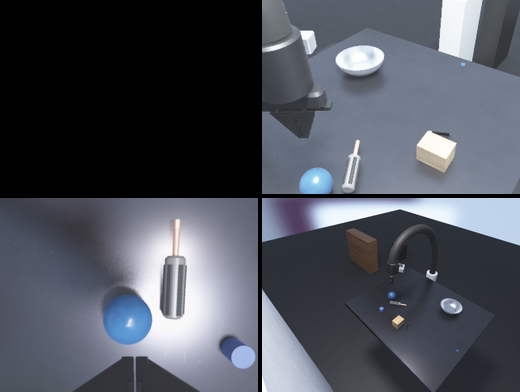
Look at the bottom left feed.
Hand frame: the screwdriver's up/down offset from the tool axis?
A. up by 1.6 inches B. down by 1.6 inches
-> A
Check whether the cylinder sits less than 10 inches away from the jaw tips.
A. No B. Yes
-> B
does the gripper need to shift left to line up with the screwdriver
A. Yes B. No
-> B
